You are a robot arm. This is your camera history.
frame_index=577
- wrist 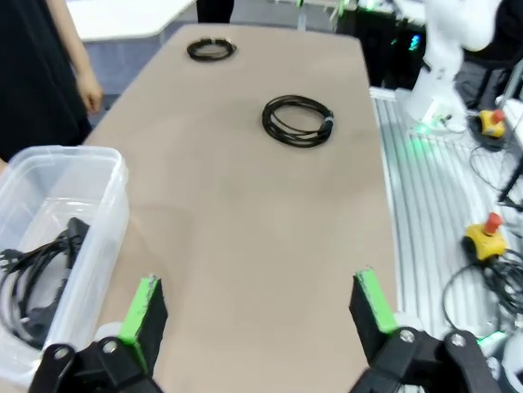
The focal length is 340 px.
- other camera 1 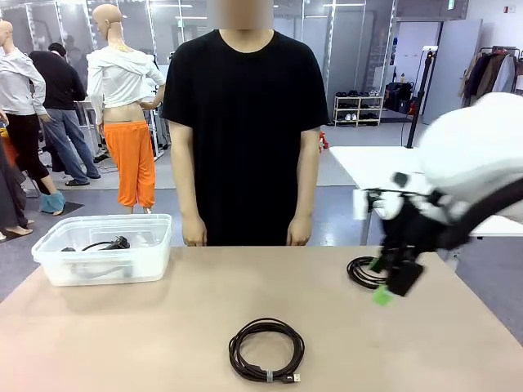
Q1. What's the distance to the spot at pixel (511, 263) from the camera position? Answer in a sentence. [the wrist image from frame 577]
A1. It's about 60.4 cm away.

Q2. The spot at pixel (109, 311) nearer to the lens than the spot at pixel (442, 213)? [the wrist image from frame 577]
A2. yes

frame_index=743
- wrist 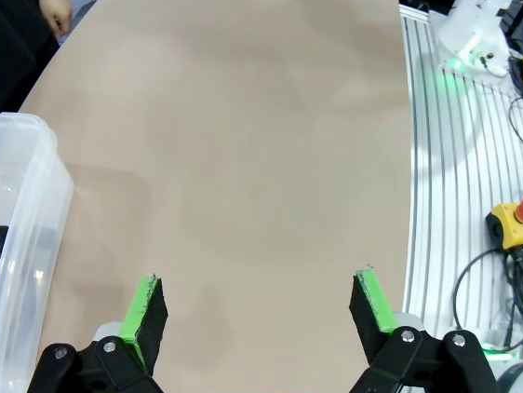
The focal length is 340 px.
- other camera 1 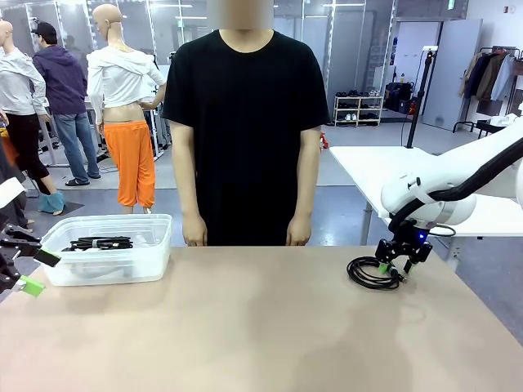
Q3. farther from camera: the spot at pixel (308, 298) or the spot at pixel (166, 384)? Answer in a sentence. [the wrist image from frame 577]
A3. The more distant is the spot at pixel (308, 298).

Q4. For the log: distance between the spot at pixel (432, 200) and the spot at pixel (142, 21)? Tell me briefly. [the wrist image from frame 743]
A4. Roughly 60.7 cm.

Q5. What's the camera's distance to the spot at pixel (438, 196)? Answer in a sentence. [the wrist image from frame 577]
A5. I'd estimate 76.3 cm.

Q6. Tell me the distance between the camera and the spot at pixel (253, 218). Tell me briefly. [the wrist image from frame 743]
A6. Maybe 37.8 cm.

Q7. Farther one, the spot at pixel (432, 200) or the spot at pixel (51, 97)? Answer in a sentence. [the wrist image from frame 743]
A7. It's the spot at pixel (432, 200).

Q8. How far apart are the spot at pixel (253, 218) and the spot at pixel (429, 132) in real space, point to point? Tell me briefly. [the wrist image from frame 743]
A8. ~45.0 cm

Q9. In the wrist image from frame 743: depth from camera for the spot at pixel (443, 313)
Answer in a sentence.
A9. I'd estimate 47.9 cm.

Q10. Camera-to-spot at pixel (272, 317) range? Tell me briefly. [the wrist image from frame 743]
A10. About 33.6 cm from the camera.

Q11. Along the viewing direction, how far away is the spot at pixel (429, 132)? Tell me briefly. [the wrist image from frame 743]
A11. 61.7 cm, roughly.

